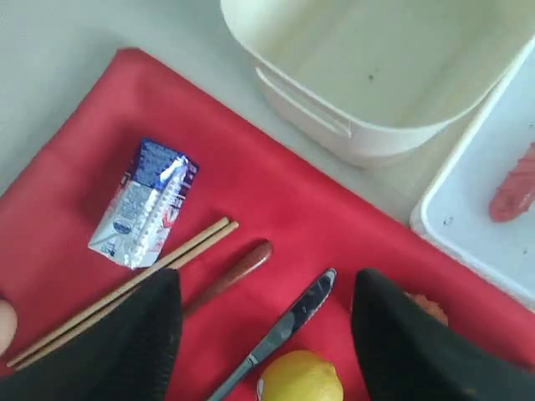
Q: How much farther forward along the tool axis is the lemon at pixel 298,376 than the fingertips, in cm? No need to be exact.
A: 13 cm
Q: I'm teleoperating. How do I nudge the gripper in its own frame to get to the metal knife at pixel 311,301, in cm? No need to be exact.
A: right by 4 cm / down by 14 cm / forward by 19 cm
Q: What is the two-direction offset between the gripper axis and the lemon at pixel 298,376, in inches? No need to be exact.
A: right by 1 in / down by 6 in
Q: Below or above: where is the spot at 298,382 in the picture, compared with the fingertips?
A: below
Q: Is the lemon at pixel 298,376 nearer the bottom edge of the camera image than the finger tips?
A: yes
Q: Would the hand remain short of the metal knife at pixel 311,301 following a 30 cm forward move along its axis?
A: no
